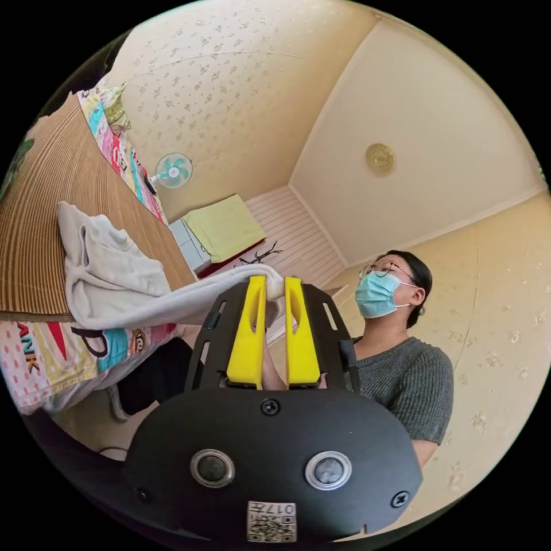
The estimated depth of the point at x=220, y=151 from the camera is 1.6 m.
The point at x=188, y=280 sits 1.2 m from the camera.
The camera is separated from the point at x=197, y=243 by 2.3 m.
Seen from the camera, the point at x=236, y=241 lies at a depth of 2.5 m.
